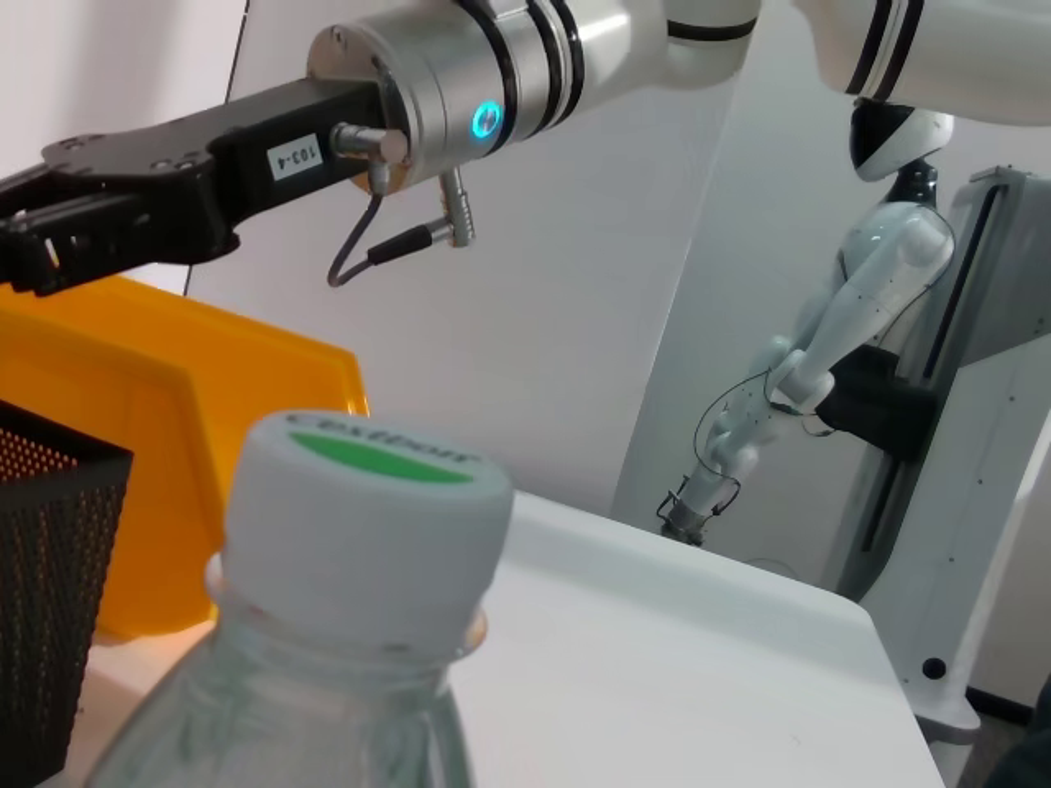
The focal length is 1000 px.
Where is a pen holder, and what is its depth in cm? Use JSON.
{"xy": [41, 577], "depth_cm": 28.4}
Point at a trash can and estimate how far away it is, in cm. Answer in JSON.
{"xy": [214, 376], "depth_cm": 51.8}
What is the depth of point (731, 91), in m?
0.785
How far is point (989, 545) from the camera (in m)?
1.871
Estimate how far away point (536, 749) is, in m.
0.416
